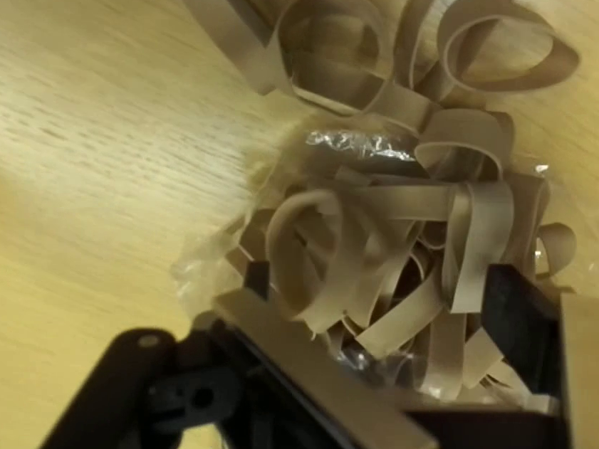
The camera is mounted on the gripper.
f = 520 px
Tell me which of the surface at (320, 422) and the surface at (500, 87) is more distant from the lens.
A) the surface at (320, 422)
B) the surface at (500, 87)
B
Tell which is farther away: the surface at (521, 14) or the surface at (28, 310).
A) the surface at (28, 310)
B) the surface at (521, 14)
A
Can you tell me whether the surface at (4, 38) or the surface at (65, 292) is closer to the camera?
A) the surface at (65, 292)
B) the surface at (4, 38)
B
